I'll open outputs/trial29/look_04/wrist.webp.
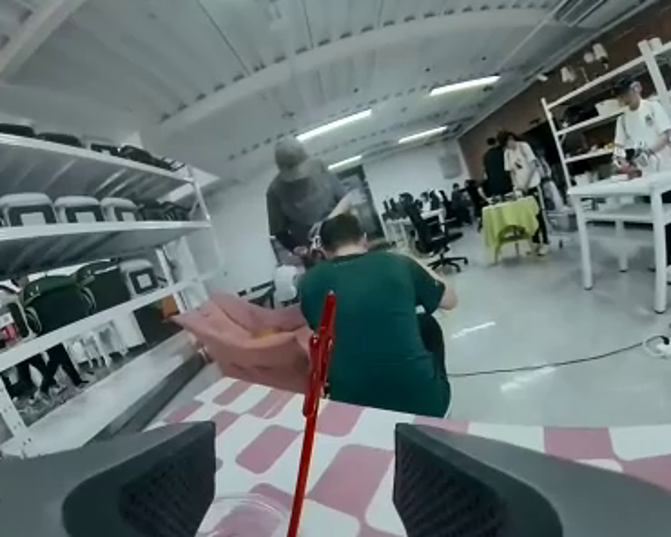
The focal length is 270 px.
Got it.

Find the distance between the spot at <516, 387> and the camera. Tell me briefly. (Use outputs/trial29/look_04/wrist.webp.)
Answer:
Approximately 1.28 m.
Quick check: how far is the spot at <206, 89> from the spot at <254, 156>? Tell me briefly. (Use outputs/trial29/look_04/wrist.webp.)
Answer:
About 2.36 m.
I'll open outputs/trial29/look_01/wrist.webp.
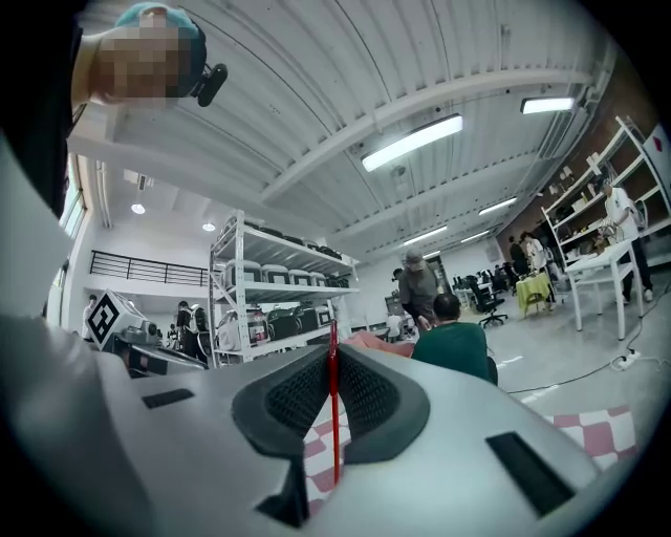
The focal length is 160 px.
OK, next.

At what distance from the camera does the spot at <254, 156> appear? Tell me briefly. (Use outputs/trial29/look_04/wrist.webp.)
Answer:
Somewhere near 4.86 m.
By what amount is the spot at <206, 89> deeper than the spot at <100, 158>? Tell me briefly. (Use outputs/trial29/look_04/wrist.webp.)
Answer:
By about 1.35 m.
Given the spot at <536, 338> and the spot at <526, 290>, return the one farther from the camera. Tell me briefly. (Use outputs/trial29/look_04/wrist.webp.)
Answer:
The spot at <526, 290> is farther.
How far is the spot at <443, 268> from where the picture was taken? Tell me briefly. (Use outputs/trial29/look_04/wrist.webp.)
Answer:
The camera is 3.84 m from the spot at <443, 268>.
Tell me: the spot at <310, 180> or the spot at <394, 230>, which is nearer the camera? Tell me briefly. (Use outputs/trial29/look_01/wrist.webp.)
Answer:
That would be the spot at <310, 180>.
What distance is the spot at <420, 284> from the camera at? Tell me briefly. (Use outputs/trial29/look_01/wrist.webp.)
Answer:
The depth is 1.53 m.
